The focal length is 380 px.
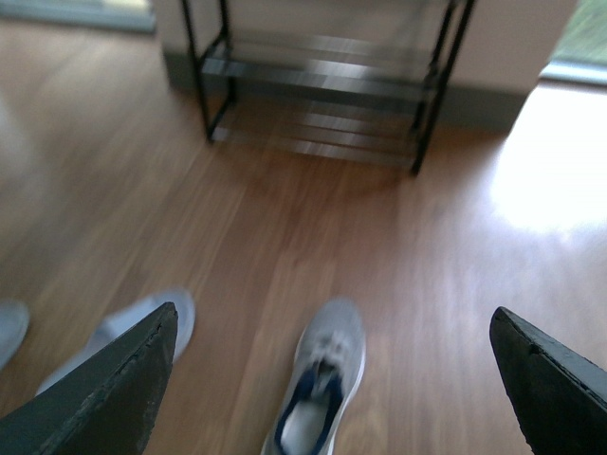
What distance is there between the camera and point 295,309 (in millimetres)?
591

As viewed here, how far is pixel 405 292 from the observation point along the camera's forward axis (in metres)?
0.613

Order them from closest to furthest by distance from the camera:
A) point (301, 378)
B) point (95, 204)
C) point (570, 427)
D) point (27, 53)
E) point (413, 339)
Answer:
point (570, 427) → point (301, 378) → point (413, 339) → point (95, 204) → point (27, 53)

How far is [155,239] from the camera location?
674 mm

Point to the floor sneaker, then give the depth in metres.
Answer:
(318, 417), 0.448 metres

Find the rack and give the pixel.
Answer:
(322, 85)

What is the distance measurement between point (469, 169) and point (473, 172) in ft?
0.038

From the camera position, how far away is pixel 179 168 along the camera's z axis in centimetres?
78.1

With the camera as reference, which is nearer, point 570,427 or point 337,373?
point 570,427

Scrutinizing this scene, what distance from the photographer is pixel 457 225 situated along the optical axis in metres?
0.706

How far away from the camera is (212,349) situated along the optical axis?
0.553 m

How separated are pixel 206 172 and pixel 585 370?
0.759 m

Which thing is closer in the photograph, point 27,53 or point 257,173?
point 257,173

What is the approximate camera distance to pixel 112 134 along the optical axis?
2.766 feet

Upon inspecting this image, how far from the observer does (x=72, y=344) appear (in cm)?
55.3

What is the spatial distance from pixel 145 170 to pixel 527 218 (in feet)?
2.519

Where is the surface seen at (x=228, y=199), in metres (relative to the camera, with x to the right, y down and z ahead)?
(-0.146, -0.063, 0.731)

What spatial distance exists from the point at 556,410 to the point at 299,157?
2.494 ft

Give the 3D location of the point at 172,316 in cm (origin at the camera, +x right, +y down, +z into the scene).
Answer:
(-3.3, 2.1, 9.4)
